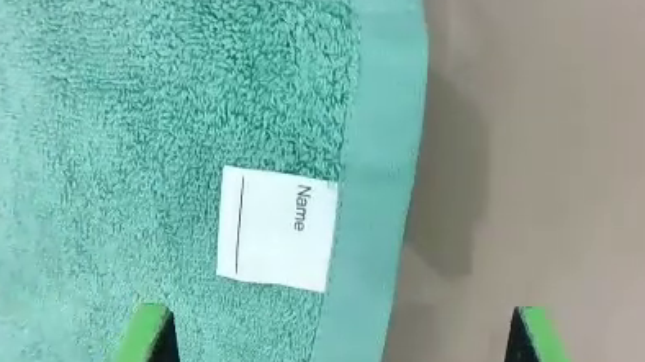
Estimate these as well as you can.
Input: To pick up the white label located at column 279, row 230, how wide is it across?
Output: 3.2cm.
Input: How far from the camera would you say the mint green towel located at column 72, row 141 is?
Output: 16.0cm.
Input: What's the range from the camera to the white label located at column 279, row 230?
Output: 15.9cm.
